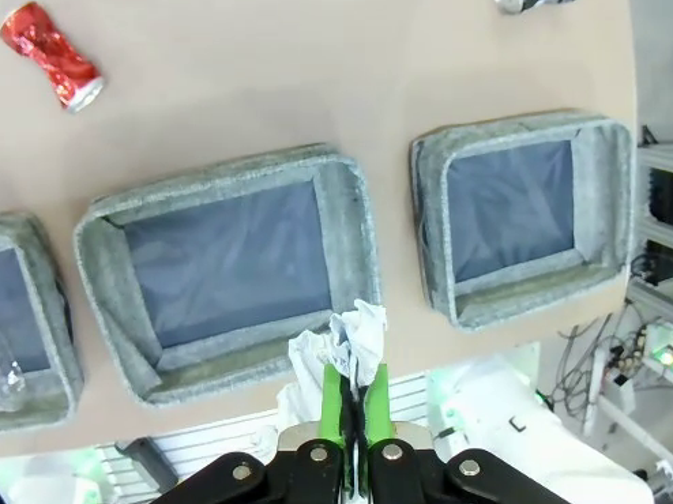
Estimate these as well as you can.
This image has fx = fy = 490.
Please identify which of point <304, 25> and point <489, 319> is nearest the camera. point <304, 25>
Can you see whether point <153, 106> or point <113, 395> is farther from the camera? point <113, 395>
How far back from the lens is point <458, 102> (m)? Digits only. 0.560
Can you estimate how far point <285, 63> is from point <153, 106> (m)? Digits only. 0.146
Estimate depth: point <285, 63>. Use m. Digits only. 0.498
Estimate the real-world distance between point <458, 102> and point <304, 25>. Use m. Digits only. 0.202
